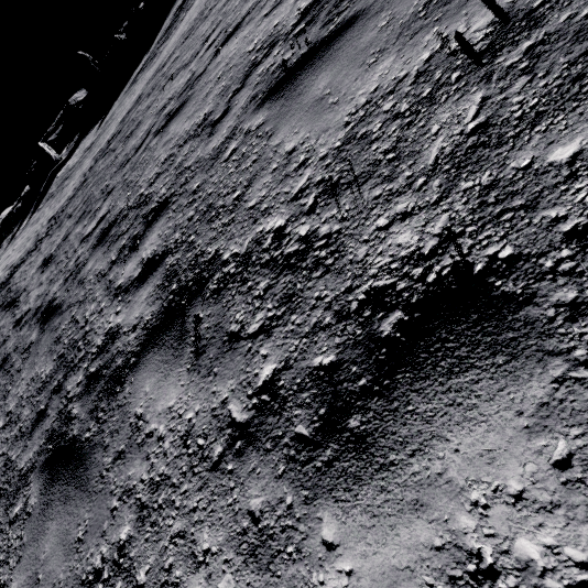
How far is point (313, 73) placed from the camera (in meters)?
3.10

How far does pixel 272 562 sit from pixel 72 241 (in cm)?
921

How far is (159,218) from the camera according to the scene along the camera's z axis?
14.5 feet

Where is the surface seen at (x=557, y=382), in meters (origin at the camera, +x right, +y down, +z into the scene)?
(0.73, 0.25, 0.92)

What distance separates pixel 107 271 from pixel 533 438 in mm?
5265

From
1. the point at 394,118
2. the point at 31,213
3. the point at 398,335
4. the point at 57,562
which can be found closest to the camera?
the point at 398,335

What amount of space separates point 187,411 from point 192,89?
20.5 feet

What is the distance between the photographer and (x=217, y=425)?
1869 millimetres

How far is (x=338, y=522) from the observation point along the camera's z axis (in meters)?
1.17

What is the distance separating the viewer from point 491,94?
1.59 meters

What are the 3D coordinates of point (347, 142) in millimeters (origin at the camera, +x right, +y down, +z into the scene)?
(338, -931, 2239)

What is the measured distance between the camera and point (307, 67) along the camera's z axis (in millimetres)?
3247

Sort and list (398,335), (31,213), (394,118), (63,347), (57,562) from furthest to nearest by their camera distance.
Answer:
(31,213)
(63,347)
(57,562)
(394,118)
(398,335)

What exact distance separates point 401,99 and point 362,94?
42cm

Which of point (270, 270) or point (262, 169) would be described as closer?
point (270, 270)

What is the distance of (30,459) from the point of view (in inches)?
152

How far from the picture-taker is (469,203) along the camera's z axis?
1.40m

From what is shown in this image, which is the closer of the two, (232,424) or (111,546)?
(232,424)

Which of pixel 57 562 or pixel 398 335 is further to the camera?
pixel 57 562

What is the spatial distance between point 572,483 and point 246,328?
163cm

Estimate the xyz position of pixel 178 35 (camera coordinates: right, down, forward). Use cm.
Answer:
(-480, -1084, 1599)

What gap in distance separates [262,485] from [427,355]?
896 millimetres

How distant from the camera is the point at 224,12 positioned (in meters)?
8.33
